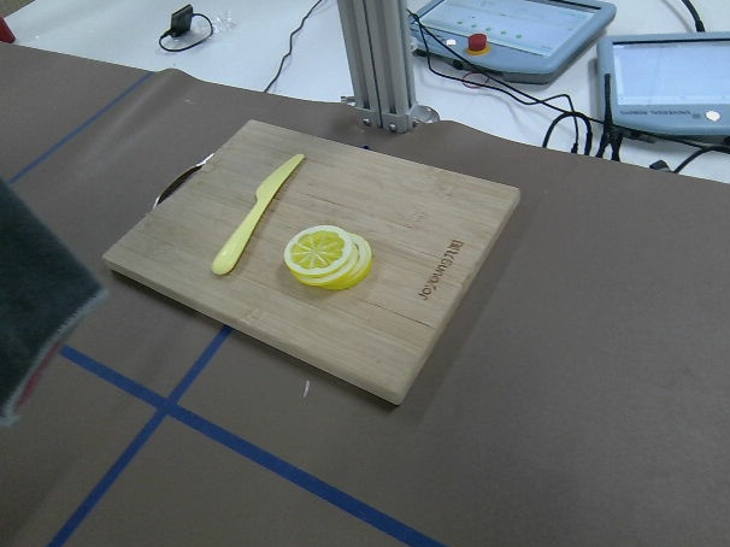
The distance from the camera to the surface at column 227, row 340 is 46.9 centimeters.
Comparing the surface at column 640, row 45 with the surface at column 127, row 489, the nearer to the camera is the surface at column 127, row 489.
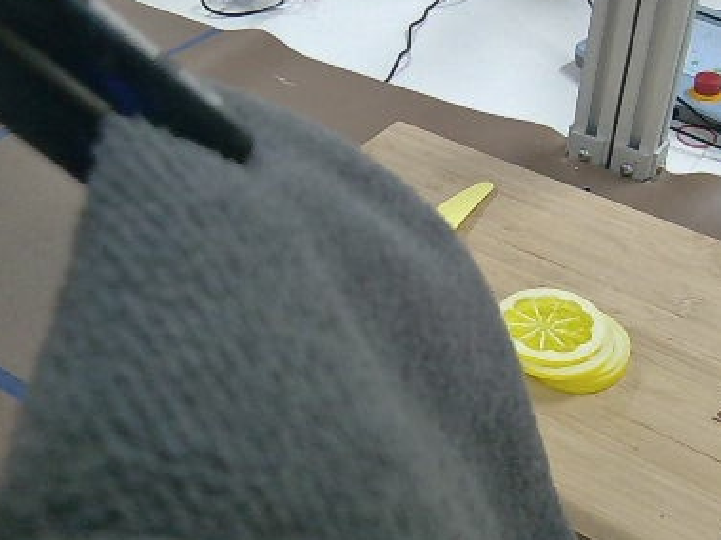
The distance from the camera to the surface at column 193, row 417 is 9.6 centimeters.
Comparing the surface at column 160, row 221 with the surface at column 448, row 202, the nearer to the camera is the surface at column 160, row 221.
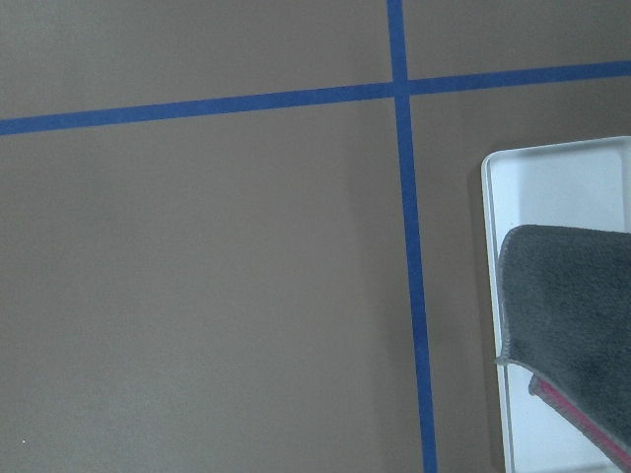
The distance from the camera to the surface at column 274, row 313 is 31.6 centimeters.
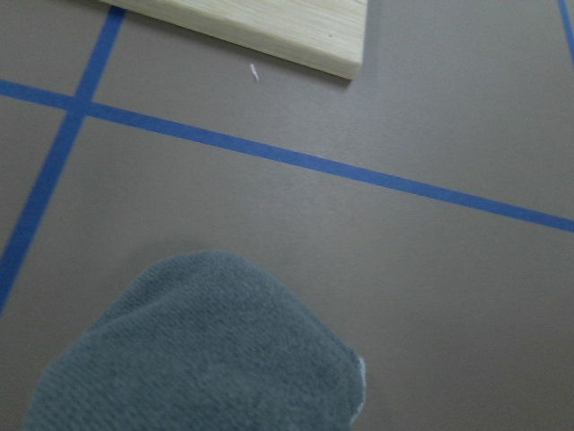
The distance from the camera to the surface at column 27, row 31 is 24.3 centimeters.
